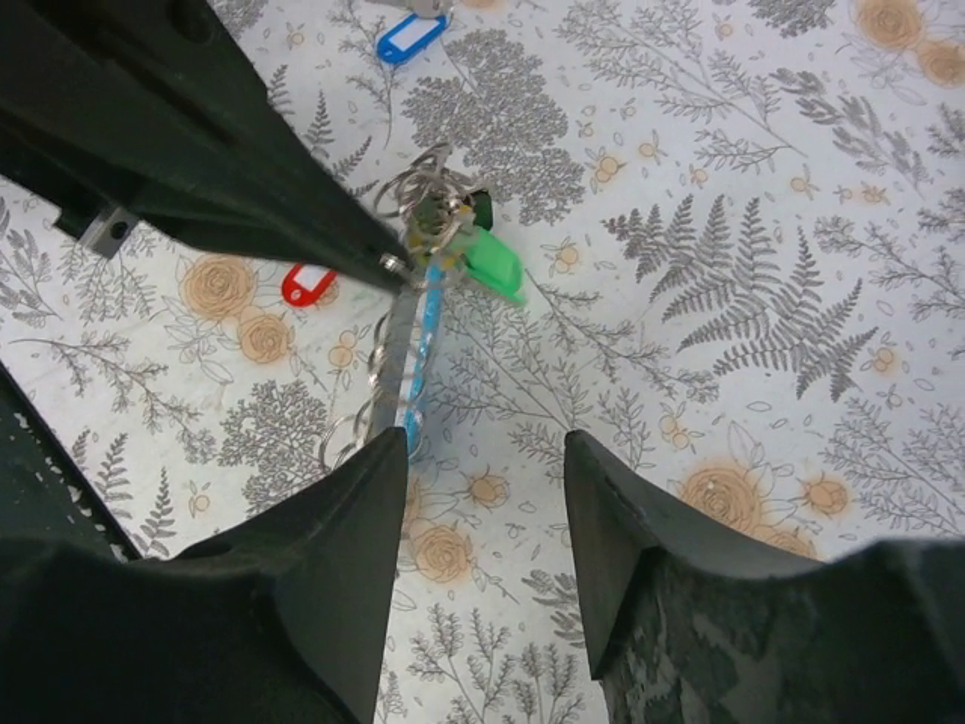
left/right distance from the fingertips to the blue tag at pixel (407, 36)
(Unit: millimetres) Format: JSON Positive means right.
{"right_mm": -48}
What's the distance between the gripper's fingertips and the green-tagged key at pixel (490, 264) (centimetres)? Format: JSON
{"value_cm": 16.3}
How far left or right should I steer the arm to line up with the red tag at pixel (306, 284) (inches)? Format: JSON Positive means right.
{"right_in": -3.8}
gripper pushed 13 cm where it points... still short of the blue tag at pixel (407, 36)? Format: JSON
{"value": true}
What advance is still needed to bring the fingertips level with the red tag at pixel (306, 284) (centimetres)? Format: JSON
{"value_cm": 15.6}
